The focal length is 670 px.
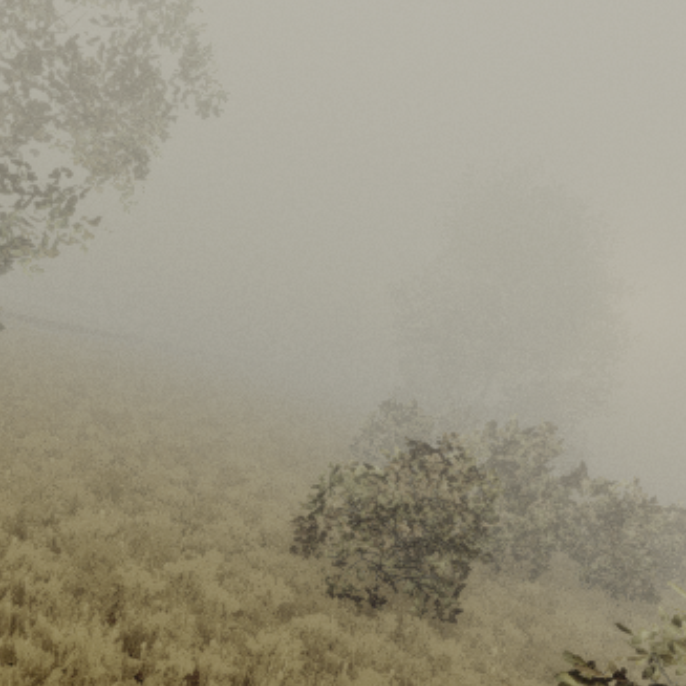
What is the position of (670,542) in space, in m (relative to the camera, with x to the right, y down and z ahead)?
(8.27, 5.12, 19.40)

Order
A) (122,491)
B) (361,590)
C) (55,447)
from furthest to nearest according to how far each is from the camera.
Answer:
(55,447) > (122,491) > (361,590)

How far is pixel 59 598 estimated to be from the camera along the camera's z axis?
749 centimetres

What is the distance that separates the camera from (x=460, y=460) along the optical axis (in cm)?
1211

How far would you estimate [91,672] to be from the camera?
597 cm

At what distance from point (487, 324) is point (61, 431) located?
114 ft

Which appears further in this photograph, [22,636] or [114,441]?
[114,441]

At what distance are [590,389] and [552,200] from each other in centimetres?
1270

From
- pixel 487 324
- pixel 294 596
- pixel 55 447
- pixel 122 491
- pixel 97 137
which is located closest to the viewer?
pixel 294 596

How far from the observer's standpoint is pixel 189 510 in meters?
12.1

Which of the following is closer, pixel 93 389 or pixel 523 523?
pixel 523 523

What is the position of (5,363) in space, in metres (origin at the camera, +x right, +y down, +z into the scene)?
(-11.80, 0.74, 21.89)

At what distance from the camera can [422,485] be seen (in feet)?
36.9

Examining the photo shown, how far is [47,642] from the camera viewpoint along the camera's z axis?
265 inches

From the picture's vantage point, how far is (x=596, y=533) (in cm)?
1688

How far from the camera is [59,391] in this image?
19.3m

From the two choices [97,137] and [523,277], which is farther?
[523,277]

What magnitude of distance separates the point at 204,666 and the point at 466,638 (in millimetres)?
4538
